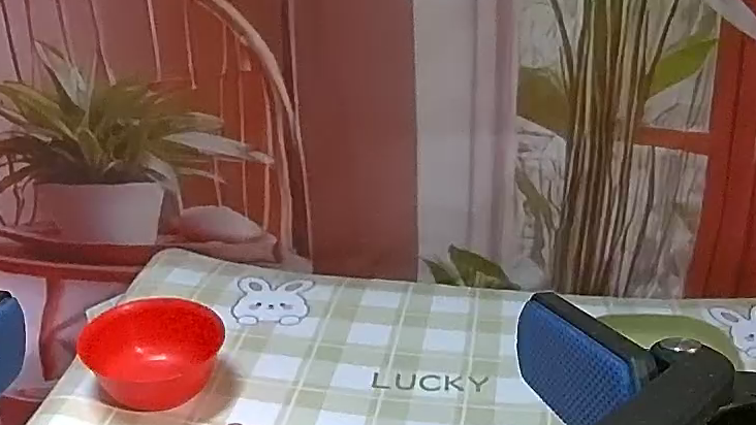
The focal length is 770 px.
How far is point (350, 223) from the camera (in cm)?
81.9
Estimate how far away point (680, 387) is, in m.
0.079
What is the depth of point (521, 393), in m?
0.577
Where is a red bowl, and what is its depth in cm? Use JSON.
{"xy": [153, 353], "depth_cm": 64.3}
